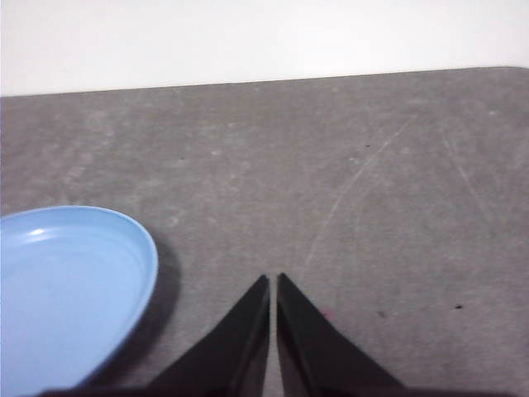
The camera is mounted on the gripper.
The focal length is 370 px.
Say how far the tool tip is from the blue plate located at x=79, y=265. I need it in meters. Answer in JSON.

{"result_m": 0.232}

